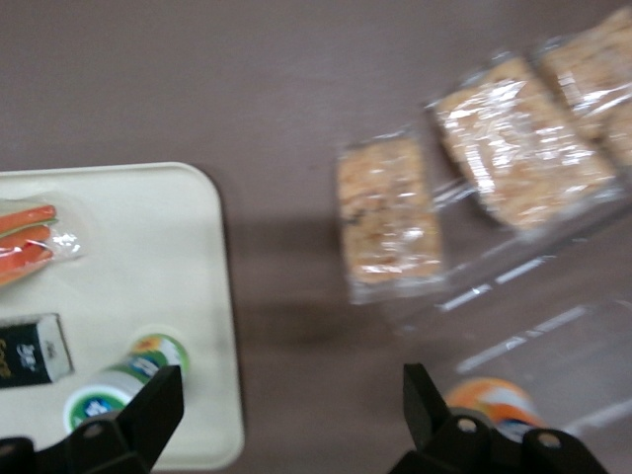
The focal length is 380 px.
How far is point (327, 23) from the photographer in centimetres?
27.8

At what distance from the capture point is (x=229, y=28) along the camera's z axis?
28.2 centimetres

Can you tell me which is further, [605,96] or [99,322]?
[99,322]

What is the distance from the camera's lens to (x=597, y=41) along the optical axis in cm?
24.8

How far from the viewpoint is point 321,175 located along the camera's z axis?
0.297 meters

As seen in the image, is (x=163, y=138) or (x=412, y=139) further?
(x=163, y=138)

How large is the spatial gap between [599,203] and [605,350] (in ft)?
0.402

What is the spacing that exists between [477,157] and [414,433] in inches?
7.73

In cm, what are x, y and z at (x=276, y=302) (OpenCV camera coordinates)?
(-3.7, 5.4, 31.7)

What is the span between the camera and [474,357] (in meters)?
0.318

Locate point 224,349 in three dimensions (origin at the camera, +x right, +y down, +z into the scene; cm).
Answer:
(-8.1, 9.5, 32.3)

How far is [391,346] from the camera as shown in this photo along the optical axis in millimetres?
320

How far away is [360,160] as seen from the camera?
0.886 ft

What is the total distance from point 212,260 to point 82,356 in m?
0.152

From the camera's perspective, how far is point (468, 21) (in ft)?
0.897

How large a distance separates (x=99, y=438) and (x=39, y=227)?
280mm

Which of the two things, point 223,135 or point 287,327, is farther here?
point 287,327

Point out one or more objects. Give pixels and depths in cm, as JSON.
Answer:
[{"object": "tray", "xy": [149, 258], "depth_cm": 31.4}, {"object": "orange-lidded canister", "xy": [494, 406], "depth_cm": 20.3}]
